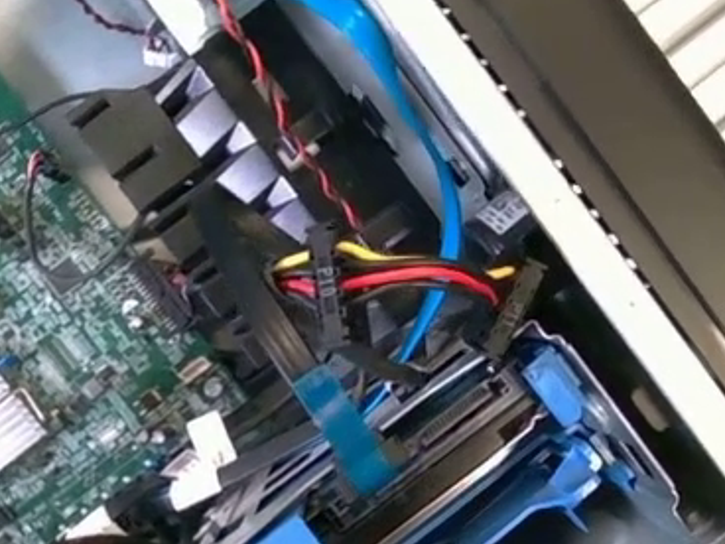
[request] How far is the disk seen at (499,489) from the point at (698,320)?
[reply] The distance is about 85 mm.
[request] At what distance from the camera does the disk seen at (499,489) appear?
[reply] Depth: 228 mm.
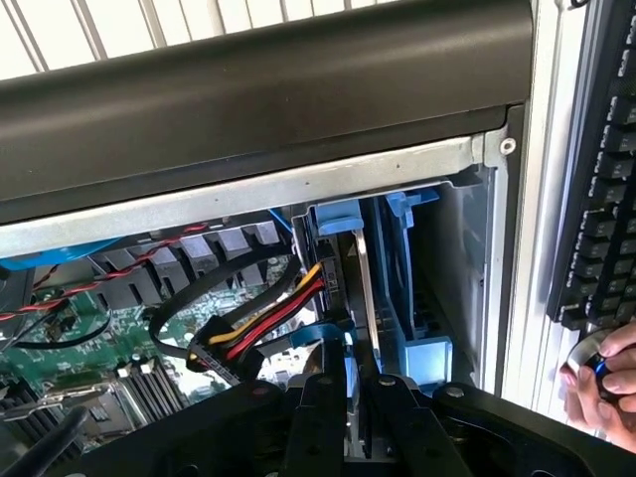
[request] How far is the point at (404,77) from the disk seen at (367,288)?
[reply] The distance is about 87 mm.
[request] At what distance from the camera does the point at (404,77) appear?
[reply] Depth: 107 mm.
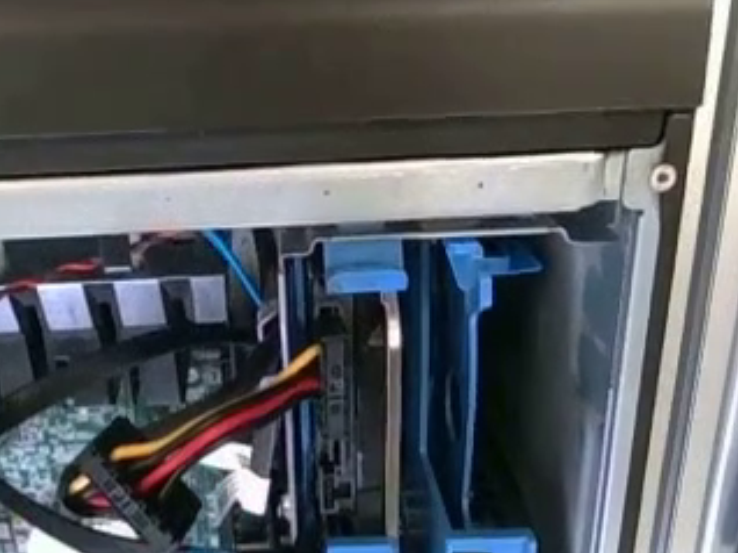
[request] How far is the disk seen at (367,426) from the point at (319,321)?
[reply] The distance is about 30 mm.
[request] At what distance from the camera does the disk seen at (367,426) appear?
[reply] Depth: 208 mm.
